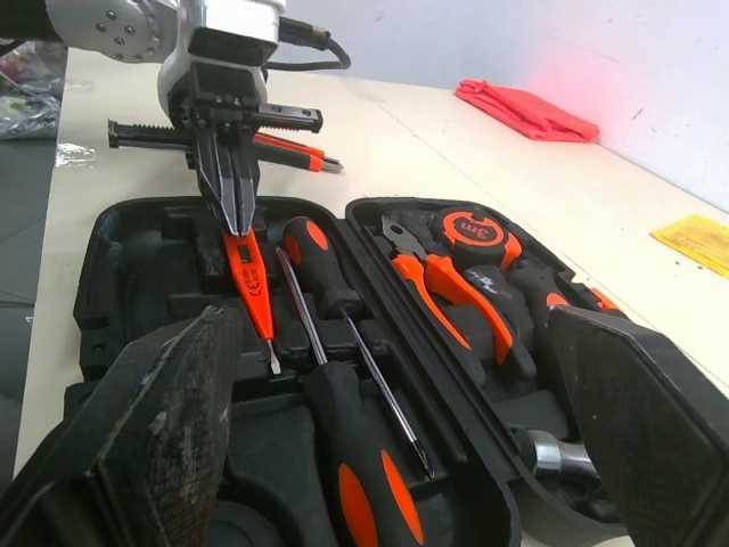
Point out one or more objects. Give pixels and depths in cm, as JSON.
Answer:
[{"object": "orange tester", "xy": [248, 286], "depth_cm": 23.4}]

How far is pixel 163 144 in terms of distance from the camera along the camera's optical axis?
0.862 feet

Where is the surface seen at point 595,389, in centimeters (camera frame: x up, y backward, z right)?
(-2.1, -8.0, 4.2)

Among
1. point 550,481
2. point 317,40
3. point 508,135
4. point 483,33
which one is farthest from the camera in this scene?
point 483,33

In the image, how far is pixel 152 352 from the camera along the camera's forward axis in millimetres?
67

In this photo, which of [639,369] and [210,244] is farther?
[210,244]

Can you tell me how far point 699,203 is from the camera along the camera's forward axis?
61.0 centimetres

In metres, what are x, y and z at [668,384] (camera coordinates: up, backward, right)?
(-0.015, -0.062, 0.043)

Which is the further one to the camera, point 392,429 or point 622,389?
point 392,429

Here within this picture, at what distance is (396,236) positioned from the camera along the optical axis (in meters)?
0.32

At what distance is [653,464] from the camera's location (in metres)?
0.07

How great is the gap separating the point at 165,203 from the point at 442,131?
452 mm

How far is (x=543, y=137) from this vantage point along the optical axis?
703 millimetres

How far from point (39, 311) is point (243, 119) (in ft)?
0.48

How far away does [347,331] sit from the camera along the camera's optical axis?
229 mm

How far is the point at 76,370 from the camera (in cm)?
19.8

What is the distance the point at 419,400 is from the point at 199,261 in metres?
0.15

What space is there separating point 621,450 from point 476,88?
2.729ft
